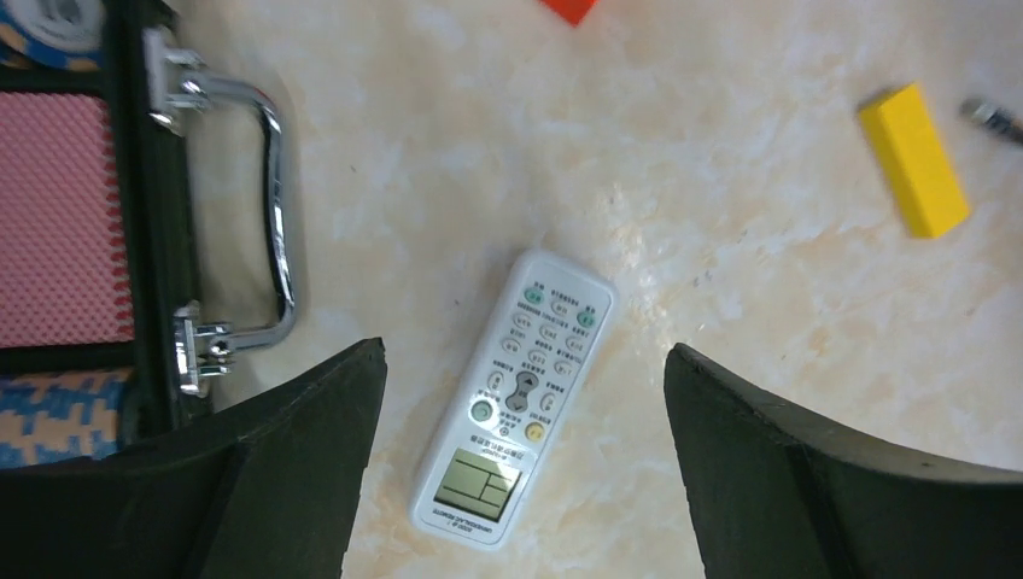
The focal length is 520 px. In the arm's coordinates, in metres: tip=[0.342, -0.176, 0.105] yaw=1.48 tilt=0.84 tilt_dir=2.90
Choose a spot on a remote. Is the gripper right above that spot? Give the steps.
Remote: at (548, 325)
Spot straight below the gripper: (492, 327)
Error right in the image: about 0.024 m
Error up in the image: about 0.000 m
Image right, in the arm's axes = (cos(yaw), sin(yaw)) = (cos(1.48), sin(1.48)) = (0.091, 0.996)
Image up, in the arm's axes = (-sin(yaw), cos(yaw)) = (-0.996, 0.091)
Move = error right * image right + error up * image up = 0.024 * (0.091, 0.996) + 0.000 * (-0.996, 0.091) = (0.002, 0.024) m
Target = tip + move = (0.342, -0.176) + (0.002, 0.024) = (0.344, -0.152) m
Distance to move = sqrt(0.002^2 + 0.024^2) = 0.024 m
Lined up (within 0.02 m)? 0.024 >= 0.02, so no
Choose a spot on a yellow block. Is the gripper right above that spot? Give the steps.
Yellow block: at (896, 123)
Spot straight below the gripper: (492, 327)
Error right in the image: about 0.199 m
Error up in the image: about 0.096 m
Image right, in the arm's axes = (cos(yaw), sin(yaw)) = (cos(1.48), sin(1.48)) = (0.091, 0.996)
Image up, in the arm's axes = (-sin(yaw), cos(yaw)) = (-0.996, 0.091)
Move = error right * image right + error up * image up = 0.199 * (0.091, 0.996) + 0.096 * (-0.996, 0.091) = (-0.078, 0.207) m
Target = tip + move = (0.342, -0.176) + (-0.078, 0.207) = (0.264, 0.031) m
Distance to move = sqrt((-0.078)^2 + 0.207^2) = 0.221 m
Lined up (within 0.02 m)? 0.221 >= 0.02, so no
